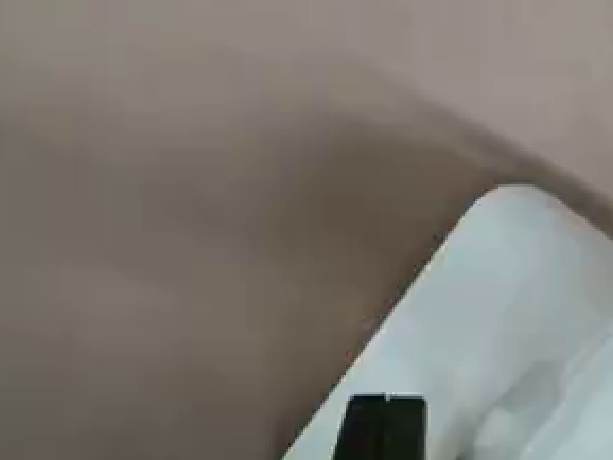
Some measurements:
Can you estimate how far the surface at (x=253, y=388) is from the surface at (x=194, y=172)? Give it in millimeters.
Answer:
roughly 69 millimeters
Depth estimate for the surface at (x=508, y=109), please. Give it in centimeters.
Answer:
roughly 23.0 centimeters
